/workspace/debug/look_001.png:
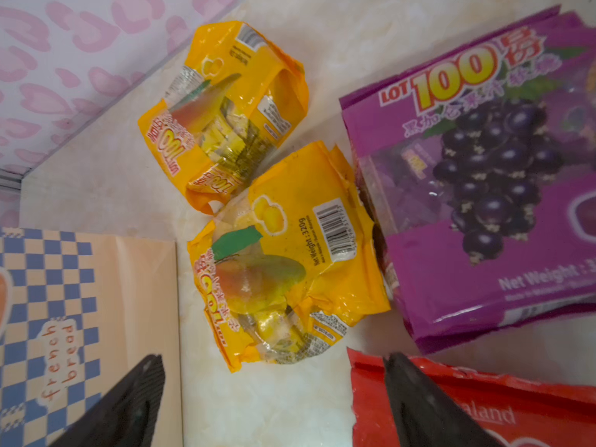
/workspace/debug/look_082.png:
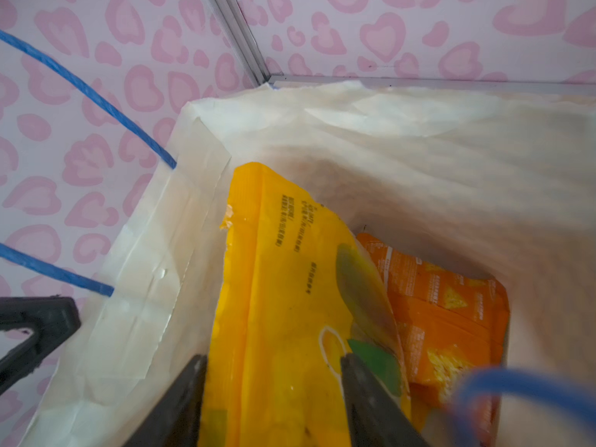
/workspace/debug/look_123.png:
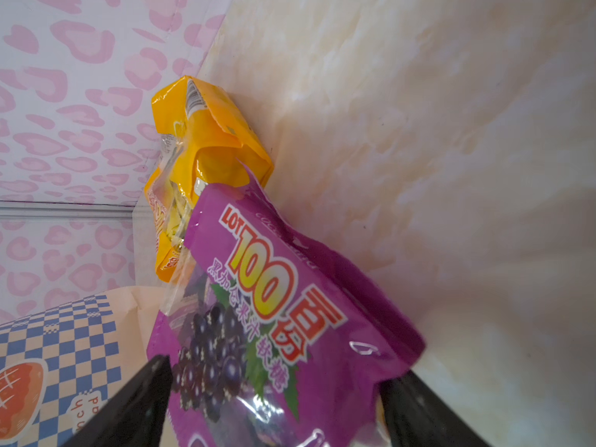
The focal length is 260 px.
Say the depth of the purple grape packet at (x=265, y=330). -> Around 0.105 m.
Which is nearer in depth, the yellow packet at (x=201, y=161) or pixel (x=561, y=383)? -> Pixel (x=561, y=383).
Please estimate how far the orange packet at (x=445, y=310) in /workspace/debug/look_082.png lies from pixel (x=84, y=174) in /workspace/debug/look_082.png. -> Around 0.527 m.
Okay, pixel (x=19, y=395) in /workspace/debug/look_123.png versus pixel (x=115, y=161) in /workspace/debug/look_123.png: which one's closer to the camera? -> Pixel (x=19, y=395) in /workspace/debug/look_123.png.
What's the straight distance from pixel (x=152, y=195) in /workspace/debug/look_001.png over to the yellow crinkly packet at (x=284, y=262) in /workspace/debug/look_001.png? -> Around 0.258 m.
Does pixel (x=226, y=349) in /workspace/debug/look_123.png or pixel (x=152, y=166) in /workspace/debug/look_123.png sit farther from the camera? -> Pixel (x=152, y=166) in /workspace/debug/look_123.png.
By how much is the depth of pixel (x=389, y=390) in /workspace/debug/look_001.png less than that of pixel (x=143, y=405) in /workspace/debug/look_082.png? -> 0.044 m.
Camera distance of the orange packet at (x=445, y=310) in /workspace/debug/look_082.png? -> Around 0.230 m.
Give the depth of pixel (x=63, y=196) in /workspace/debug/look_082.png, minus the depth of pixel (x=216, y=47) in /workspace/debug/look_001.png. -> 0.118 m.
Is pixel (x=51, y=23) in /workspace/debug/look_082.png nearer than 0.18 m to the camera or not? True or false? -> False.
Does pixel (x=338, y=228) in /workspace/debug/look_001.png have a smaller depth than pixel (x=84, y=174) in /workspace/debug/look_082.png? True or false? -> True.
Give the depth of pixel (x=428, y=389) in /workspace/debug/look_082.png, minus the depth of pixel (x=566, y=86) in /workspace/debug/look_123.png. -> 0.120 m.
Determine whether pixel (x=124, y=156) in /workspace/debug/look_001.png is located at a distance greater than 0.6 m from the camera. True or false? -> False.
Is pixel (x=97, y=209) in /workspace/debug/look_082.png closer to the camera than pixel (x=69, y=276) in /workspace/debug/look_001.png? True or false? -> False.
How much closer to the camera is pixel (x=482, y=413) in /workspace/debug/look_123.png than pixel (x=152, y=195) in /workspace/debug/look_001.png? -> 0.234 m.
